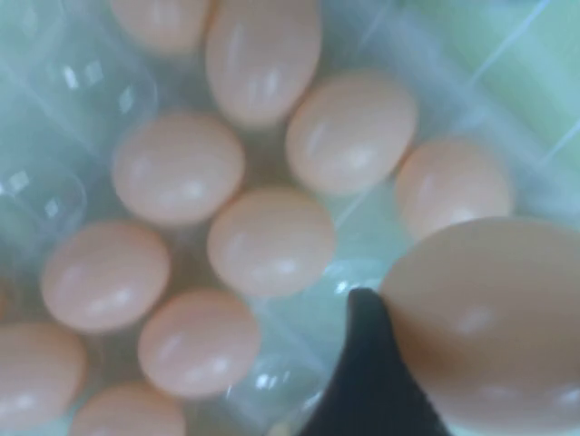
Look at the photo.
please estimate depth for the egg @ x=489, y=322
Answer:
About 100 mm
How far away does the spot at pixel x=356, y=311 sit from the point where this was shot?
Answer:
About 103 mm
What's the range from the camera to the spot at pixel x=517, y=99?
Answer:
About 236 mm
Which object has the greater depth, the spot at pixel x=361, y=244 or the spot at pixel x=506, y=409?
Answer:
The spot at pixel x=361, y=244
